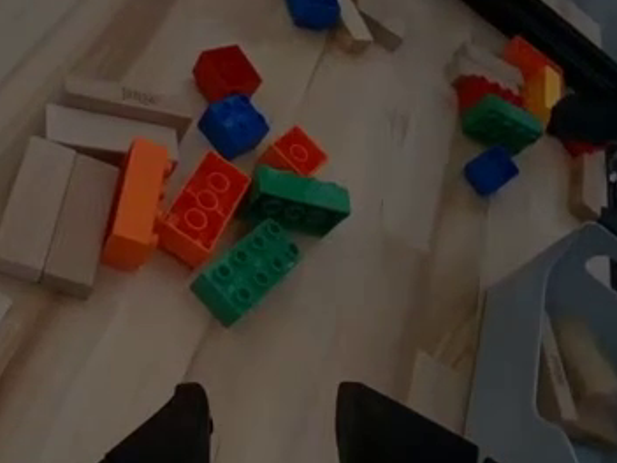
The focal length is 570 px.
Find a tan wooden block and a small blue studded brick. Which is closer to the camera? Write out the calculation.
Tan wooden block: pixel (21, 243), depth: about 27.6 cm
Small blue studded brick: pixel (232, 124), depth: about 35.8 cm
Depths: 27.6 < 35.8
Closer to the camera: tan wooden block
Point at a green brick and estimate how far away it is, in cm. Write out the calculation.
Pixel: (232, 284)
Opposite edges: (231, 251), (264, 292)
Size in the image = sqrt((264 - 231)^2 + (292 - 251)^2) = 53 px
Real size: about 2.9 cm
Depth = focal length * real size / size in the image = 570 * 2.9 / 53 = 31.2 cm
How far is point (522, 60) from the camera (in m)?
0.572
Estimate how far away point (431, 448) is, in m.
0.078
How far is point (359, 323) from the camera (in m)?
0.369
